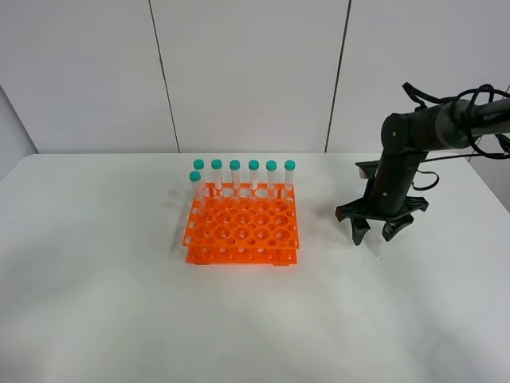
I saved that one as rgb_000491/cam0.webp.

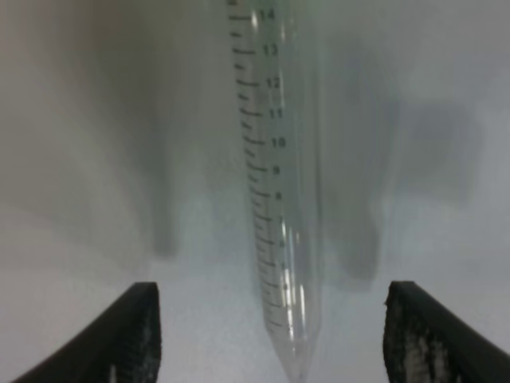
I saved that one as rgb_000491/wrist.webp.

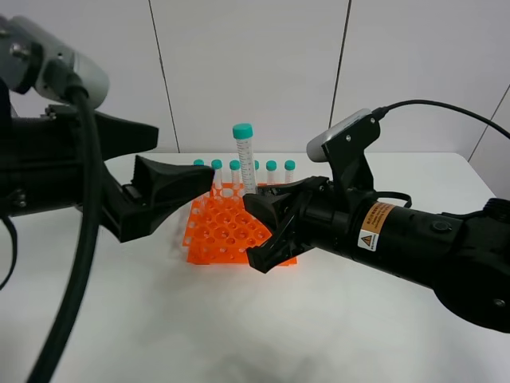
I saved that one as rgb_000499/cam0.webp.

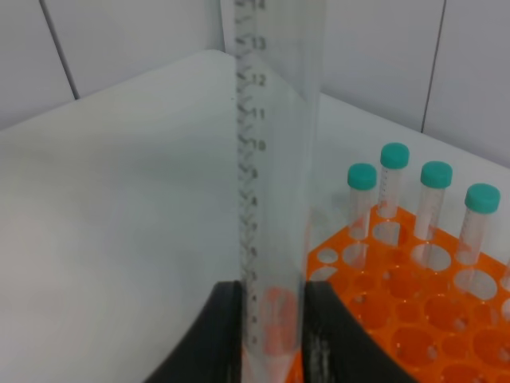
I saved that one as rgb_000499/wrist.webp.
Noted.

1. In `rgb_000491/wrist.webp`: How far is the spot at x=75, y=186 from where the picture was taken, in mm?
122
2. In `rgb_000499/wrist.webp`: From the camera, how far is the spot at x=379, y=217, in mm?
405
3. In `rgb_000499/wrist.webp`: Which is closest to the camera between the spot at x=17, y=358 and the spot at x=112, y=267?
spot at x=17, y=358
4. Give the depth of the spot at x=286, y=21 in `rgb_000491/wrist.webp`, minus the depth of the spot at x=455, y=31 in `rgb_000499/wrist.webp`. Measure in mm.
-379
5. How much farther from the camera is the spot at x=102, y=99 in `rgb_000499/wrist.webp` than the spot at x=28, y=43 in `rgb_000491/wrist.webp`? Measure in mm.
581
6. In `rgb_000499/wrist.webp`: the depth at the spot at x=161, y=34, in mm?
736
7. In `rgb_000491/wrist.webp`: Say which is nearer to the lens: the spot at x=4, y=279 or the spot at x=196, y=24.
spot at x=196, y=24
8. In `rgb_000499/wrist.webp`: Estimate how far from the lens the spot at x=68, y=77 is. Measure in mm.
670
